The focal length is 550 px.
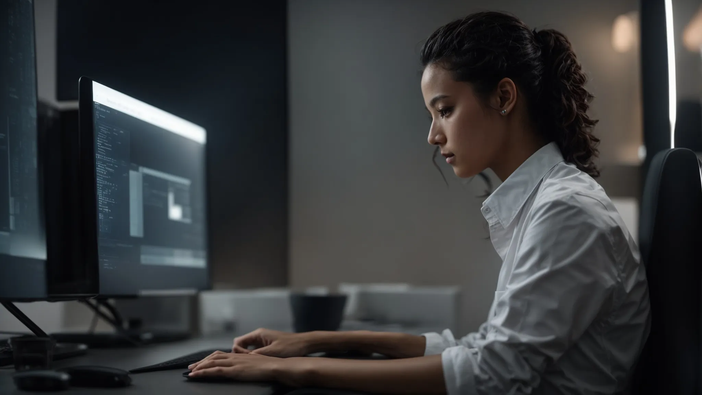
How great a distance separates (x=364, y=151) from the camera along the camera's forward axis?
2.15 meters

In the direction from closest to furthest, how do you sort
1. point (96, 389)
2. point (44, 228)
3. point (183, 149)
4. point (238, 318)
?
point (96, 389)
point (44, 228)
point (183, 149)
point (238, 318)

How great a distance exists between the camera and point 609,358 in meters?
0.84

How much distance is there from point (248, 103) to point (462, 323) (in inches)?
44.3

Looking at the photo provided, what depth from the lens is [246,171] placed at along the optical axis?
204 cm

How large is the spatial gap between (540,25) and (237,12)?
111 cm

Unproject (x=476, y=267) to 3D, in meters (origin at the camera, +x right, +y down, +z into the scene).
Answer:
(0.46, 0.26, 2.04)

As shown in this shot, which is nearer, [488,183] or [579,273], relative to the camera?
[579,273]

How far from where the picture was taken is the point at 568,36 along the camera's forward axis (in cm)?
203

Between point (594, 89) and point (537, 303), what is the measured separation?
1496 mm

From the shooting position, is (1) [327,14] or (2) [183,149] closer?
(2) [183,149]

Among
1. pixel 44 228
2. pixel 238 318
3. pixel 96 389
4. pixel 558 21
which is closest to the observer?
pixel 96 389

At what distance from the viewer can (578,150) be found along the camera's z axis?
1058 mm

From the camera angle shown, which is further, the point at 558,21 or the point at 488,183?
the point at 558,21

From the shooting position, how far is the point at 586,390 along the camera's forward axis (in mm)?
807

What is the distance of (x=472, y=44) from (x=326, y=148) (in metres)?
1.20

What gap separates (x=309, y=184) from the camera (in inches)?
85.5

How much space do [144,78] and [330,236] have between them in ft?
2.89

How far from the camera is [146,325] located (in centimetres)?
176

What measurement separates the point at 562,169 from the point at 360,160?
4.07ft

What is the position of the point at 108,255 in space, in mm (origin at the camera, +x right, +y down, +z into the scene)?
(-470, 112, 1072)

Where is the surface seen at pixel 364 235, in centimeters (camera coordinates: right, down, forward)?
(5, 15, 212)

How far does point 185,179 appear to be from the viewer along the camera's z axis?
1.45 m
